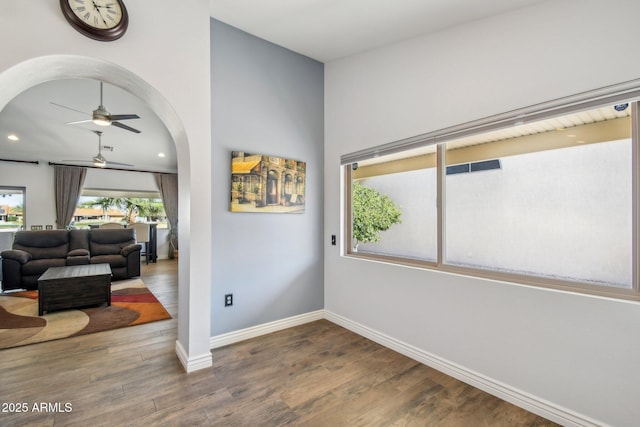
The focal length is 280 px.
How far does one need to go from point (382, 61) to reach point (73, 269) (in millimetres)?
5136

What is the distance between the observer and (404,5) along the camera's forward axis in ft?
7.14

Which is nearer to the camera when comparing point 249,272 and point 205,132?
point 205,132

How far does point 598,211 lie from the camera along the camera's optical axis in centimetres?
173

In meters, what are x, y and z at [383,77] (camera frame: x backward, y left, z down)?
(-2.82, -0.65, -1.39)

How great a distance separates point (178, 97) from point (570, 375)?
3295mm

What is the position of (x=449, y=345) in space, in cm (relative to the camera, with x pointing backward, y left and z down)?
(-227, -106, 108)

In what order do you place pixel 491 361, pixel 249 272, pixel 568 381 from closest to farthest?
pixel 568 381 → pixel 491 361 → pixel 249 272

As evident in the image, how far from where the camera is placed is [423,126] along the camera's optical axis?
2479mm

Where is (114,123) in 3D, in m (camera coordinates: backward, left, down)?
(-3.90, 2.90, -1.27)

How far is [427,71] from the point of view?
245cm

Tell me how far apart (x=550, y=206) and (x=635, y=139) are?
21.5 inches

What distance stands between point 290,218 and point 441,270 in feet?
5.47

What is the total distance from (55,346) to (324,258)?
112 inches

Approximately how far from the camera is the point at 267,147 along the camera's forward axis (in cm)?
301

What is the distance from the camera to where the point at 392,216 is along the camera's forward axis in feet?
9.70

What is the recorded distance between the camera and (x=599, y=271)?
1.71m

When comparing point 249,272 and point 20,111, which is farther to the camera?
point 20,111

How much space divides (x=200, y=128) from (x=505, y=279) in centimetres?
264

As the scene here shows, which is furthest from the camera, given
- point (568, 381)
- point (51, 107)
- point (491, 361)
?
point (51, 107)

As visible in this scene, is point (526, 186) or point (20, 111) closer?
point (526, 186)

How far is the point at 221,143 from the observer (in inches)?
107

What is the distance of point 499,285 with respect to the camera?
2006 millimetres
